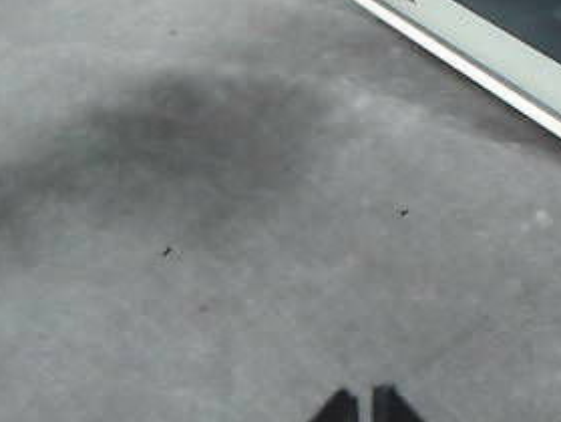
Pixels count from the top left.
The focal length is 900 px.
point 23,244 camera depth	20 inches
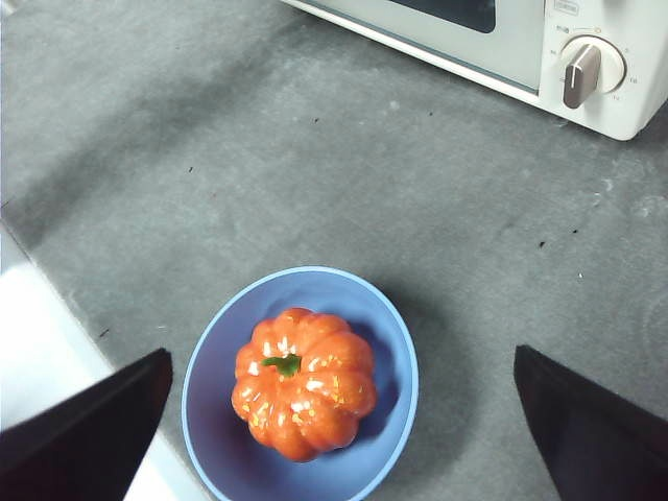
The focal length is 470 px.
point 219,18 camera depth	20 inches
